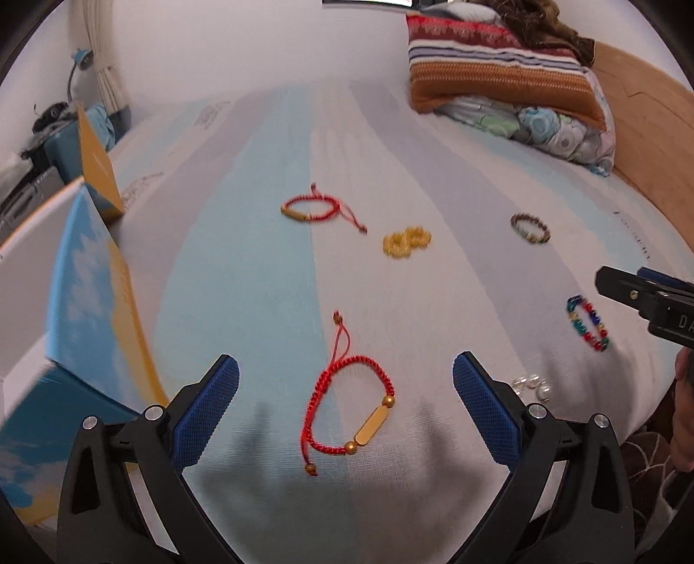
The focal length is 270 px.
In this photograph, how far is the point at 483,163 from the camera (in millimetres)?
436

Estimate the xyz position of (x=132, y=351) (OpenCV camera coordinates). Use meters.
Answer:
(-0.153, 0.048, 0.142)

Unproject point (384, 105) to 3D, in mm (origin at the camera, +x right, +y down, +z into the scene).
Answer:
(130, -587, 726)

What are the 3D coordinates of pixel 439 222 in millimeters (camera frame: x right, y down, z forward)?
(108, -71, 286)

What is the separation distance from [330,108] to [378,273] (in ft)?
2.302

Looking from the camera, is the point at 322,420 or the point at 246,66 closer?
the point at 322,420

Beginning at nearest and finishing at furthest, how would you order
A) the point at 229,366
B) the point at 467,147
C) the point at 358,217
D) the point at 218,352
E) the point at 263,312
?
the point at 229,366, the point at 218,352, the point at 263,312, the point at 358,217, the point at 467,147

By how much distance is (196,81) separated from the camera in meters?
0.775

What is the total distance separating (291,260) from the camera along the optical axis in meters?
0.242

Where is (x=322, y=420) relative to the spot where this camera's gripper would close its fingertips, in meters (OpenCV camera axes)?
(-0.014, 0.051, 0.023)

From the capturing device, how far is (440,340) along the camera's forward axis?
0.623 feet

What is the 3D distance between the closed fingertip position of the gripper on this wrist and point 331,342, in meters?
0.061

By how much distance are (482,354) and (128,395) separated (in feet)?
0.778

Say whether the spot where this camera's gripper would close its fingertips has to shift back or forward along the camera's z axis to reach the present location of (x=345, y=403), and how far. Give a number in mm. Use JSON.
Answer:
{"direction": "forward", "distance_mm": 30}

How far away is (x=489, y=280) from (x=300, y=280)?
0.576ft

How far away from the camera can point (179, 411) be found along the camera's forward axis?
64 millimetres

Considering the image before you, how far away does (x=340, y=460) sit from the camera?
136 millimetres

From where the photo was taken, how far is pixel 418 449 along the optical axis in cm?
13.9

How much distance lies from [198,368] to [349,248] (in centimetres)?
17.0

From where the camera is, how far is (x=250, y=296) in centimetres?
21.6

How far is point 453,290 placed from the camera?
222mm

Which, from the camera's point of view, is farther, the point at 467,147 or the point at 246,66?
the point at 246,66

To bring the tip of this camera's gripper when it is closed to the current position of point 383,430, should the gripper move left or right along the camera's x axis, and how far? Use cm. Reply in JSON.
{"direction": "right", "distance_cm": 2.4}

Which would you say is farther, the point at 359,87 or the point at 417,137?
the point at 359,87

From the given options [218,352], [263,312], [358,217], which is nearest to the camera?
[218,352]

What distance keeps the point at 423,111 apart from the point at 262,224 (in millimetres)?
744

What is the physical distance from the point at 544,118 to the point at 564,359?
0.745 metres
